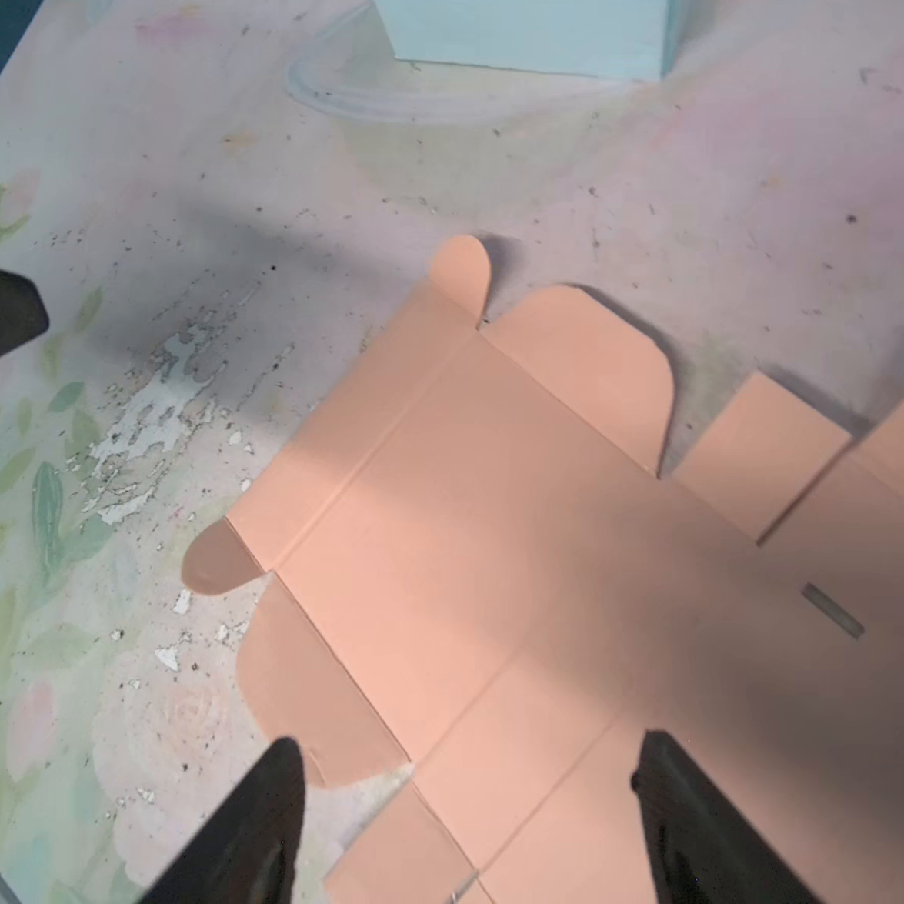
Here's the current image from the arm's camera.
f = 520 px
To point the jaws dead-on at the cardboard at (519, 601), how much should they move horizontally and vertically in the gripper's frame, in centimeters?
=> right: 2.5 cm; down: 5.0 cm
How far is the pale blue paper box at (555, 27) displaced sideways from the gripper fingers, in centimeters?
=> right: 4.6 cm
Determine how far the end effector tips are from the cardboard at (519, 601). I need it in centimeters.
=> 11.4 cm
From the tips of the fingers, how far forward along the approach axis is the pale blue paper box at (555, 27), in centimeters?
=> 23.6 cm
